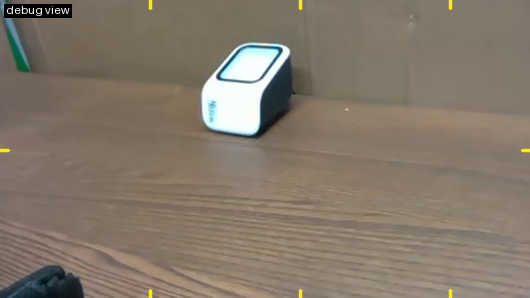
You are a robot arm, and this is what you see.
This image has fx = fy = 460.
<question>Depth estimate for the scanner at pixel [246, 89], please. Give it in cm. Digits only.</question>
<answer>57.7</answer>
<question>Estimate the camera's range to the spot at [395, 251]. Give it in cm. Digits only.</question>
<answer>37.1</answer>
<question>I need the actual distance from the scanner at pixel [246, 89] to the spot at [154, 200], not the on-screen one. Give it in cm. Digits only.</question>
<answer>17.9</answer>
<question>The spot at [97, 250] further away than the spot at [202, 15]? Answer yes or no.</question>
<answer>No</answer>
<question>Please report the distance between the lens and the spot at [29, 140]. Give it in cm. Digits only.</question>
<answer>67.6</answer>
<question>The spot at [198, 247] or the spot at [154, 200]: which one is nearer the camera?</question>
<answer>spot at [198, 247]</answer>
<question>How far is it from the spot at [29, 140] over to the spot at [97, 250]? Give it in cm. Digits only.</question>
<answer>31.9</answer>
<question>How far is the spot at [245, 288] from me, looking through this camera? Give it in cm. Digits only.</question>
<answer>36.3</answer>
